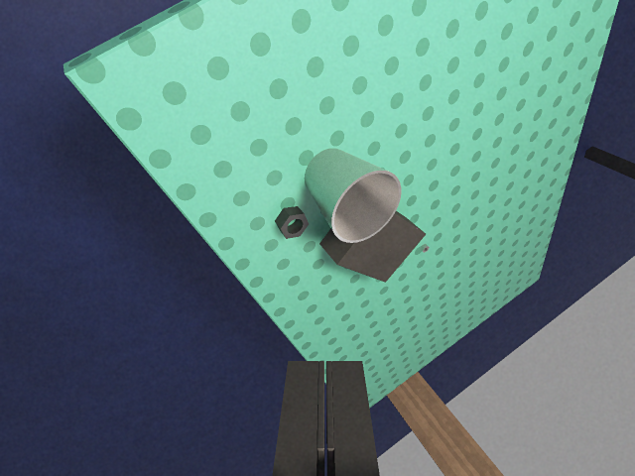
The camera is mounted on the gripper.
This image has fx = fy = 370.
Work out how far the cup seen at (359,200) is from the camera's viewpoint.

16.7 inches

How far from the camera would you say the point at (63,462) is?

61.7 inches

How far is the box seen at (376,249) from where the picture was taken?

19.0 inches

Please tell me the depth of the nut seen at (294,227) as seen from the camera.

17.3 inches

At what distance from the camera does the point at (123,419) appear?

63.1 inches

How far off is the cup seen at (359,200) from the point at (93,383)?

56.7 inches

